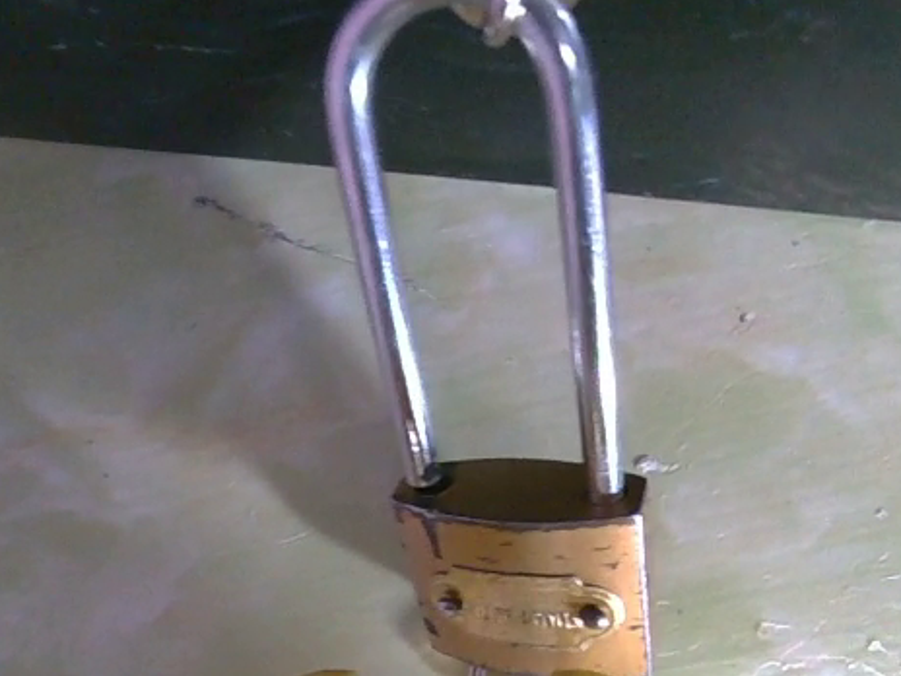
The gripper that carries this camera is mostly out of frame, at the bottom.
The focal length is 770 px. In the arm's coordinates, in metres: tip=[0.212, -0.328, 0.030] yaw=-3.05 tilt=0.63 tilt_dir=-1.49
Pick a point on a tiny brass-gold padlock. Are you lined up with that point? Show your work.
Tiny brass-gold padlock: pixel (527, 579)
Where the gripper would land if it went straight down: (453, 658)
Error right in the picture ≈ 0.008 m
Error up in the picture ≈ 0.010 m
Picture right, in the arm's axes = (cos(yaw), sin(yaw)) = (cos(-3.05), sin(-3.05)) = (-0.996, -0.091)
Picture up, in the arm's axes = (-sin(yaw), cos(yaw)) = (0.091, -0.996)
Move = error right × picture right + error up × picture up = 0.008 × (-0.996, -0.091) + 0.010 × (0.091, -0.996) = (-0.007, -0.011) m
Goal = tip + move = (0.212, -0.328) + (-0.007, -0.011) = (0.205, -0.339) m
Length of the move = √((-0.007)² + (-0.011)²) = 0.013 m
Lined up (within 0.02 m)? 0.013 < 0.02, so yes
